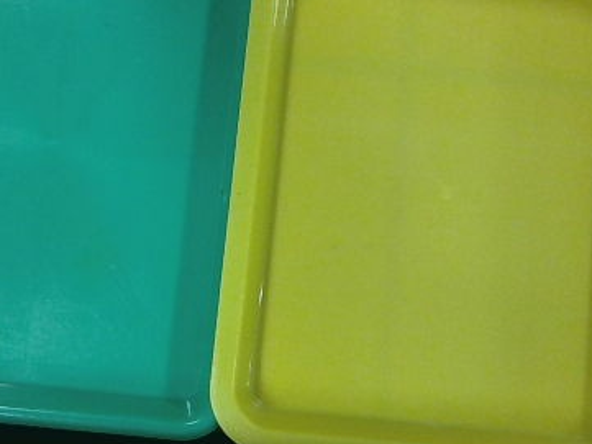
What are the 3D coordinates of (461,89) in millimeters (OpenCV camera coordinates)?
(104, -83, 486)

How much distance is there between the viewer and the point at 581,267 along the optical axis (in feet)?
1.551

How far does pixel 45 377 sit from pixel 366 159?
0.234 meters

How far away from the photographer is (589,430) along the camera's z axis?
0.455m

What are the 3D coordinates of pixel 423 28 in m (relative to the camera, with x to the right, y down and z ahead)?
(0.081, -0.123, 0.491)

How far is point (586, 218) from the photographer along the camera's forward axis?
478mm

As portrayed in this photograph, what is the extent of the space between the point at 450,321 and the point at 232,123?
18.1 centimetres

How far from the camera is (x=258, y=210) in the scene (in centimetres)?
45.0

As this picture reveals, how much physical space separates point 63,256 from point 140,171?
7.0cm

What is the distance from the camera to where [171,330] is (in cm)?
45.4

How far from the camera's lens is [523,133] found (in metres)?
0.484

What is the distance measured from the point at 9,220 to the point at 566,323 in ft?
1.131

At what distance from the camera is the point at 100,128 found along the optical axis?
0.471 m

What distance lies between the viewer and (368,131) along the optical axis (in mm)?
478

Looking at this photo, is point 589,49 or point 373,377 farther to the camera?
point 589,49

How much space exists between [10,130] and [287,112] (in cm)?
17.1

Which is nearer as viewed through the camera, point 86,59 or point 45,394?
point 45,394

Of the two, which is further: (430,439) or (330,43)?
(330,43)

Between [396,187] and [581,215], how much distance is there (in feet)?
0.382

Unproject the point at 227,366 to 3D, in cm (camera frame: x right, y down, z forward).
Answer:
(-3.9, 8.1, 42.6)

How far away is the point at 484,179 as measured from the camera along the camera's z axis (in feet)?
1.569
